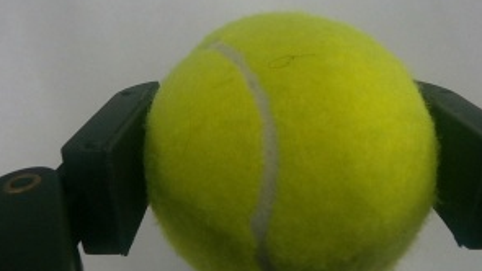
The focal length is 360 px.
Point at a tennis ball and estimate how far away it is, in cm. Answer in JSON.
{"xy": [291, 146], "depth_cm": 6.6}
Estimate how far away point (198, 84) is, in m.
0.075
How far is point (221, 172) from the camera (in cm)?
6.8
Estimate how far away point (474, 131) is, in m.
0.076
